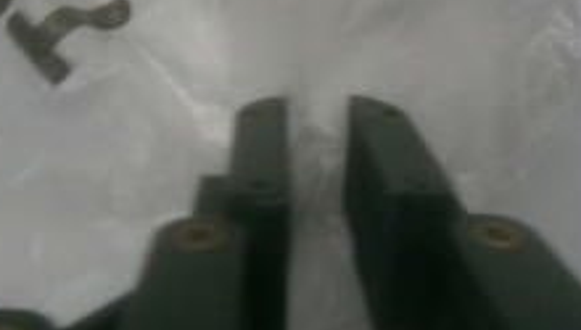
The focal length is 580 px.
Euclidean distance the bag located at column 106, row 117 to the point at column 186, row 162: 2 centimeters
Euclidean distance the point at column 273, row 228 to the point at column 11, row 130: 8 centimeters
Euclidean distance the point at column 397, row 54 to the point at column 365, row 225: 4 centimeters
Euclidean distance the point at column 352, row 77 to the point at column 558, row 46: 4 centimeters
